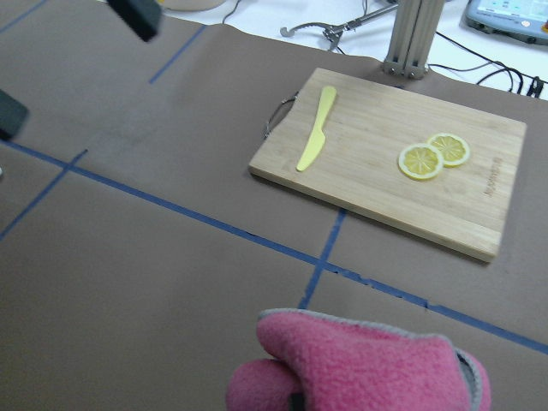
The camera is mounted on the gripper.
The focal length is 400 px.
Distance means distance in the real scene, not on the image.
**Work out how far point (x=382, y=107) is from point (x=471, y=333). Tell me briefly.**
Roughly 0.343 meters.

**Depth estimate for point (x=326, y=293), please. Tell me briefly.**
I'd say 0.456 meters.

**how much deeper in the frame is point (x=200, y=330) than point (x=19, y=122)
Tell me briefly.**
Point (x=200, y=330) is farther by 0.203 meters.

